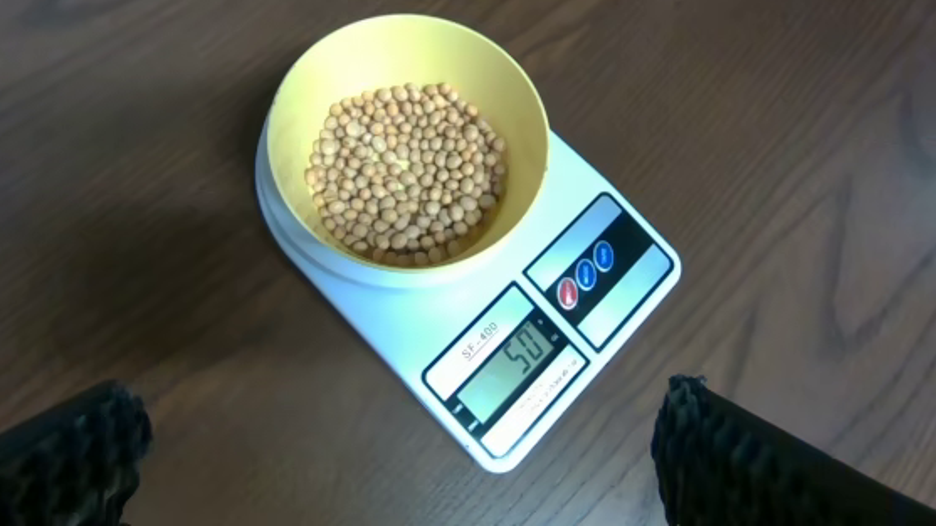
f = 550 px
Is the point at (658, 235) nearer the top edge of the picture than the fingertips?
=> yep
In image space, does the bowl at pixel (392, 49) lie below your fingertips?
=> nope
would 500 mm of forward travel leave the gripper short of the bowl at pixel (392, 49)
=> nope
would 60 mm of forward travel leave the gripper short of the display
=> yep
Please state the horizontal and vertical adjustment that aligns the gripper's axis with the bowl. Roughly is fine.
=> left by 7 mm, then up by 32 mm
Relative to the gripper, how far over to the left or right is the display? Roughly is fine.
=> right by 60 mm
